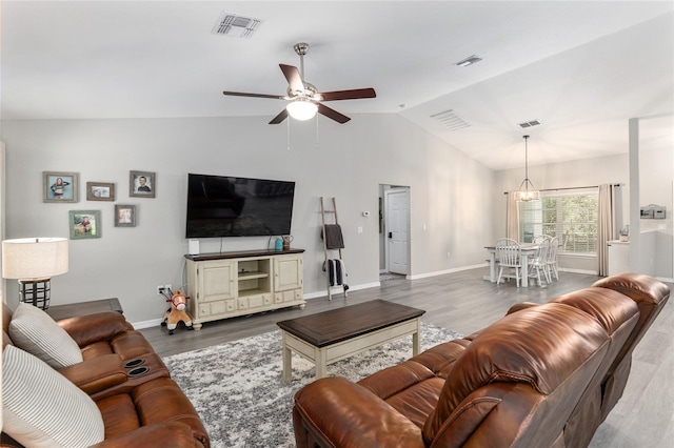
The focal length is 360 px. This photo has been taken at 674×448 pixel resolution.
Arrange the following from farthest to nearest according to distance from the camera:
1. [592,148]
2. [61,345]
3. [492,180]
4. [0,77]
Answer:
1. [492,180]
2. [592,148]
3. [0,77]
4. [61,345]

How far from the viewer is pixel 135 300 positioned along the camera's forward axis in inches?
166

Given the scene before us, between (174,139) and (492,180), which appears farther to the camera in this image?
(492,180)

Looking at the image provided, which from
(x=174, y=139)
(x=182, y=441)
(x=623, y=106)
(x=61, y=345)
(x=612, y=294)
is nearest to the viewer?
(x=182, y=441)

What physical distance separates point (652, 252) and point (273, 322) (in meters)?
7.22

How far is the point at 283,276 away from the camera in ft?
16.2

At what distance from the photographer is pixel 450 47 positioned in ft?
12.0

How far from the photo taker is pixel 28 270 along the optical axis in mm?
2682

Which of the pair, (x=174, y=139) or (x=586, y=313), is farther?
(x=174, y=139)

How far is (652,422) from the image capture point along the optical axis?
90.0 inches

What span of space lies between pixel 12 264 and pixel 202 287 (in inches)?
73.6

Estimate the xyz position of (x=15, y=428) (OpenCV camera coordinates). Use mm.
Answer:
(-989, 630, 1103)

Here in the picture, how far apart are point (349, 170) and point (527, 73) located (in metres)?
2.93

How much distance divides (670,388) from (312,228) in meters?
4.37

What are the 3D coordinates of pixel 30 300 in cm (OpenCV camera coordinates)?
(-276, 69, 323)

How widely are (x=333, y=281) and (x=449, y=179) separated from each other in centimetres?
400

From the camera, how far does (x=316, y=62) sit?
354 centimetres

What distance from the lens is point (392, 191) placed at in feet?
27.0

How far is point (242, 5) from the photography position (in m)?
2.34

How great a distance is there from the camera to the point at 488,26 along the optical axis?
3.29 metres

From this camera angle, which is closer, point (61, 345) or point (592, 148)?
point (61, 345)

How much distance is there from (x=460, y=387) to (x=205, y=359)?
282cm

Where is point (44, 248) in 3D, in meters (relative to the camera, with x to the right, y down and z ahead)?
(-2.23, 0.19, 2.73)
